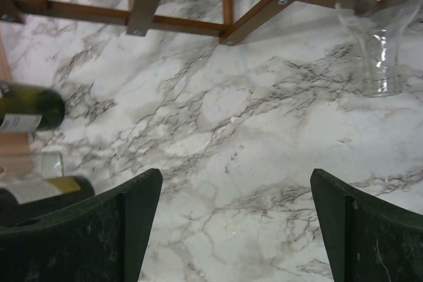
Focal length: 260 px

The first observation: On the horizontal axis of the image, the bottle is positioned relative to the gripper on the left.
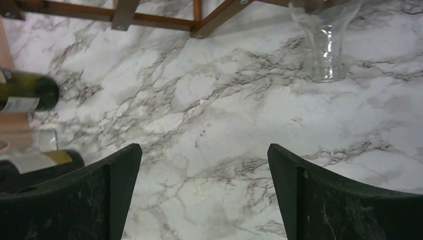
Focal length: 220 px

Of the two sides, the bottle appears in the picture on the left.
